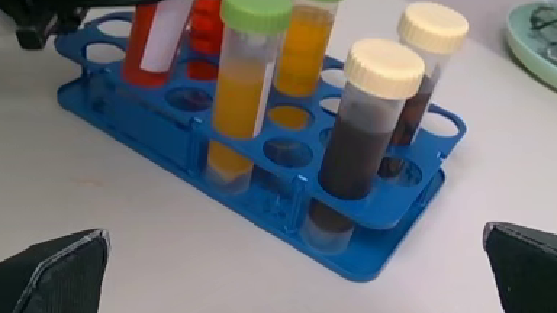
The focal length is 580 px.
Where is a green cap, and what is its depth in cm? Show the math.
Pixel: (251, 7)
Edge pixels: (221, 9), (290, 9)
Size in the image = 290 - 221 = 69 px
Real size ≈ 3.4 cm
Depth = focal length · real size / size in the image = 580 · 3.4 / 69 = 28.6 cm
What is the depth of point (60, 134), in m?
0.359
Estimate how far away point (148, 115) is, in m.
0.337
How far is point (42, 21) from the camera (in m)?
0.309
